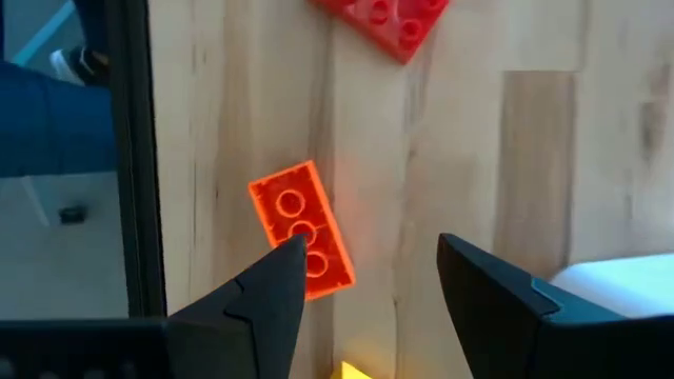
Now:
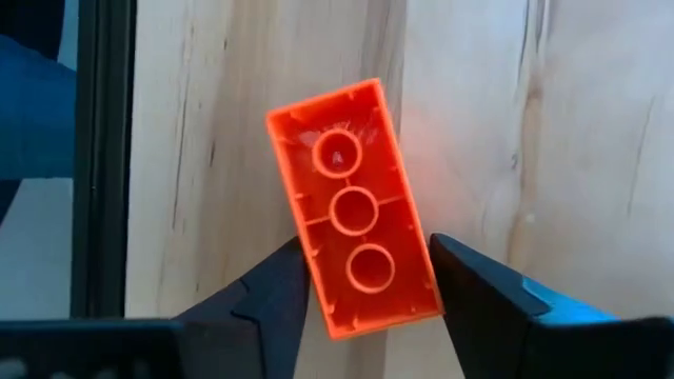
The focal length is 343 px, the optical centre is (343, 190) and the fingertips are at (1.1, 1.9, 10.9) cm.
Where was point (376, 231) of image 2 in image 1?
[315, 244]
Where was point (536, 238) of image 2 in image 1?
[416, 235]
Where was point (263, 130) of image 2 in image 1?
[247, 192]
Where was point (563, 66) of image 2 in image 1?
[429, 137]
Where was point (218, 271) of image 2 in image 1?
[227, 264]
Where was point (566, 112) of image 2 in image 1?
[430, 162]
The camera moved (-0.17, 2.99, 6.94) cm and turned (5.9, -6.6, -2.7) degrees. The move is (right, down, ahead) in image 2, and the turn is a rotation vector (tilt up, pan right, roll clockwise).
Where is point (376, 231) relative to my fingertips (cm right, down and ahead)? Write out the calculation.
In image 1: (315, 244)
Lens distortion: small
With the camera's turn undone = (315, 244) rotated by (-5.9, 6.6, 2.7) degrees = (351, 280)
Shift in y = 280 - 231 = 49 px
Pixels from centre = 280 - 190 = 90 px
Depth = (focal length × move down - pixels from centre × move ahead) / shift = (343 × 2.99 - 90 × 6.94) / 49 = (1025.57 - 624.6) / 49 = 400.97 / 49 = 8.2 cm
Right of the camera = (x - centre x) × depth / focal length = (376 - 343) × 8.2 / 343 = 0.8 cm
Down from the camera = (y - centre y) × depth / focal length = (231 - 190) × 8.2 / 343 = 1.0 cm
From the fingertips = (right, down, depth) - fingertips = (0.8, 1.0, 8.2) - (1.1, 1.9, 10.9) = (-0.3, -0.9, -2.7) cm
Between the fingers? maybe
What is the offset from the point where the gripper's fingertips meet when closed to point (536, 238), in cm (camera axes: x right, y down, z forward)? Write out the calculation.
In image 1: (416, 235)
Lens distortion: small
With the camera's turn undone = (416, 235) rotated by (-5.9, 6.6, 2.7) degrees = (457, 278)
Shift in x = 457 - 536 = -79 px
Pixels from centre = 457 - 343 = 114 px
Depth = (focal length × move right - pixels from centre × move ahead) / shift = (343 × (-0.17) - 114 × 6.94) / (-79) = (-58.31 - 791.16) / (-79) = -849.47 / (-79) = 10.8 cm
Right of the camera = (x - centre x) × depth / focal length = (536 - 343) × 10.8 / 343 = 6.1 cm
Down from the camera = (y - centre y) × depth / focal length = (238 - 190) × 10.8 / 343 = 1.5 cm
From the fingertips = (right, down, depth) - fingertips = (6.1, 1.5, 10.8) - (1.1, 1.9, 10.9) = (5.0, -0.4, -0.1) cm
Between the fingers? no
